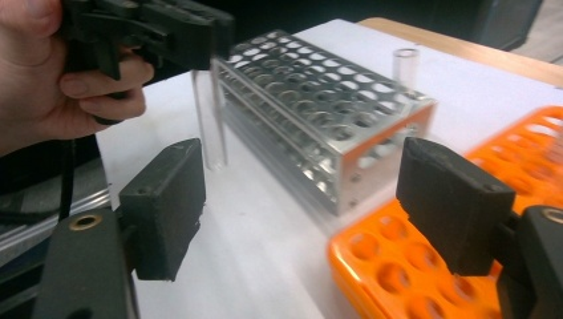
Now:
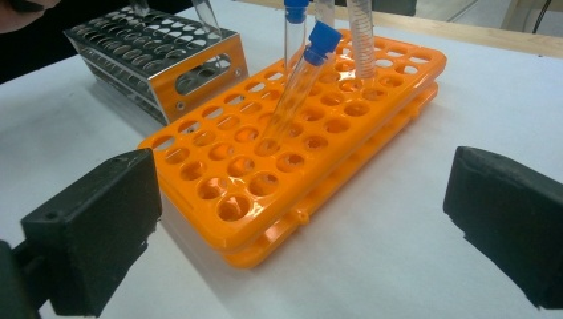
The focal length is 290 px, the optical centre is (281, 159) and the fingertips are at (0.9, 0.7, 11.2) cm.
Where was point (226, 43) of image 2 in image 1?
[420, 111]
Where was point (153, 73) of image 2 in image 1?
[336, 140]
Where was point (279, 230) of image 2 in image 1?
out of view
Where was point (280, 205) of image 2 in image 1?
out of view
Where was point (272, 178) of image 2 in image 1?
out of view
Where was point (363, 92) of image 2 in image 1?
out of view
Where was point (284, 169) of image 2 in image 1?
out of view
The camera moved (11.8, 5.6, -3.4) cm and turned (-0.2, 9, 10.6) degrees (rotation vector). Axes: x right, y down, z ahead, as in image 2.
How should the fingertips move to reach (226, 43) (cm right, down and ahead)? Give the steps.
Match in image 1: (420, 111)
Lens distortion: small
With the camera's turn undone = (420, 111) rotated by (0.2, -9, -10.6) degrees = (357, 93)
Shift in x = 357 − 226 = 131 px
Pixels from centre = 357 − 281 = 76 px
Depth = (focal length × move right − pixels from centre × move ahead) / shift = (290 × 11.8 − 76 × (-3.4)) / 131 = (3422 − (-258.4)) / 131 = 3680.4 / 131 = 28.1 cm
Right of the camera = (x − centre x) × depth / focal length = (226 − 281) × 28.1 / 290 = -5.3 cm
Down from the camera = (y − centre y) × depth / focal length = (43 − 159) × 28.1 / 290 = -11.2 cm
Offset = (right, down, depth) − fingertips = (-5.3, -11.2, 28.1) − (0.9, 0.7, 11.2) = (-6.2, -11.9, 16.9) cm
Between the fingers? no
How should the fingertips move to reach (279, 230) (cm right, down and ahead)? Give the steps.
Match in image 1: out of view, so can't triangulate
Estimated depth ≈ 17.8 cm
Right of the camera = (x − centre x) × depth / focal length = (279 − 281) × 17.8 / 290 = -0.1 cm
Down from the camera = (y − centre y) × depth / focal length = (230 − 159) × 17.8 / 290 = 4.4 cm
Offset = (right, down, depth) − fingertips = (-0.1, 4.4, 17.8) − (0.9, 0.7, 11.2) = (-1.0, 3.7, 6.6) cm
Between the fingers? no
